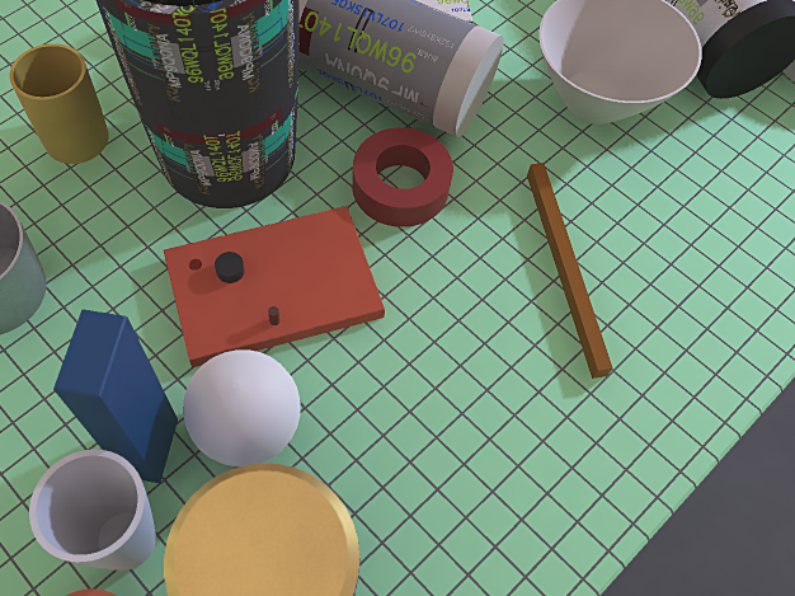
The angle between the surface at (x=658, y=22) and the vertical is 26°.
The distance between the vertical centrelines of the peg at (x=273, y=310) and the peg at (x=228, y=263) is 4.1 cm.
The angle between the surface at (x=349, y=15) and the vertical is 62°.
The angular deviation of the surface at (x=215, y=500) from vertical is 90°.
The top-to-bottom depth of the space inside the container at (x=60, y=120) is 5.4 cm.
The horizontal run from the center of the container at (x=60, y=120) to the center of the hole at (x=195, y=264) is 12.8 cm.
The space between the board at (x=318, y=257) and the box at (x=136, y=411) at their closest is 3.0 cm.
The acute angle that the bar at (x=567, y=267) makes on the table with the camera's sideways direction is 79°.
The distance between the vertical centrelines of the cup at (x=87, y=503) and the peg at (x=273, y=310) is 13.5 cm.
